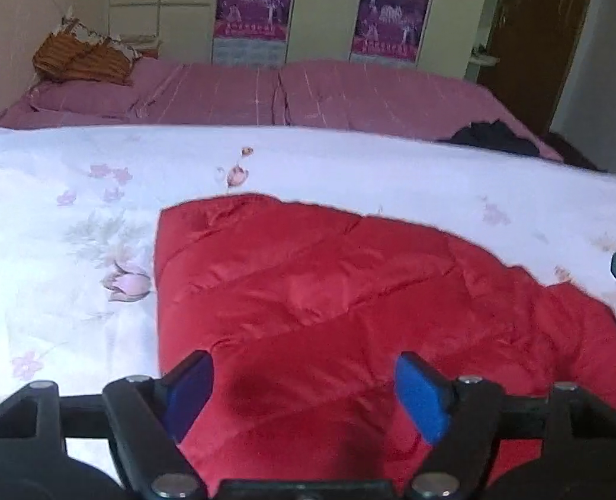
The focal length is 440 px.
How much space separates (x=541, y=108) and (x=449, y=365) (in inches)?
139.99

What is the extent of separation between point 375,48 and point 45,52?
5.572 feet

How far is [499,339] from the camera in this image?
0.200 meters

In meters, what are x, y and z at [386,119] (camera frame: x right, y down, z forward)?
(0.251, -0.419, 1.351)

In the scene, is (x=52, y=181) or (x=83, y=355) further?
(x=52, y=181)

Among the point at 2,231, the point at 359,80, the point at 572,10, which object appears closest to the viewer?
the point at 2,231

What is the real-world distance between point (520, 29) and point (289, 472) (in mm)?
3333

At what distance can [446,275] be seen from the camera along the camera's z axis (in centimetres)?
23.4

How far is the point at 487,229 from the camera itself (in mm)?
431

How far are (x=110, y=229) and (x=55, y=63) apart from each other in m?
1.286

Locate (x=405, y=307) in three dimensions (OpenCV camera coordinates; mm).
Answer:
(47, 28, 207)

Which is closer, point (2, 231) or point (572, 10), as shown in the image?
point (2, 231)

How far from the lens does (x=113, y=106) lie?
121.2 cm

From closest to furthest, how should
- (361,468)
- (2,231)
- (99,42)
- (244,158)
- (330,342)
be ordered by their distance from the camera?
(361,468)
(330,342)
(2,231)
(244,158)
(99,42)

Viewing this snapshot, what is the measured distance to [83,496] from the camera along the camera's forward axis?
0.170 ft

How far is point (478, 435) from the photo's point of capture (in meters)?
0.075

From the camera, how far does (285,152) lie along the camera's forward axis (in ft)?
1.555

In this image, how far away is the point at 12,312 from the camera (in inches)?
9.82

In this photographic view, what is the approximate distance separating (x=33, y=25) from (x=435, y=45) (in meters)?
2.046

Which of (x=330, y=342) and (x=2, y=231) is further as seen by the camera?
(x=2, y=231)

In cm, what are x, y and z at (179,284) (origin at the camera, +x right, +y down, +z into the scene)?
(-7.0, 1.9, 23.4)

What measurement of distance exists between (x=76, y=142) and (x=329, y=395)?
41.8 centimetres

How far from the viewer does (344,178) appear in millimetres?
455
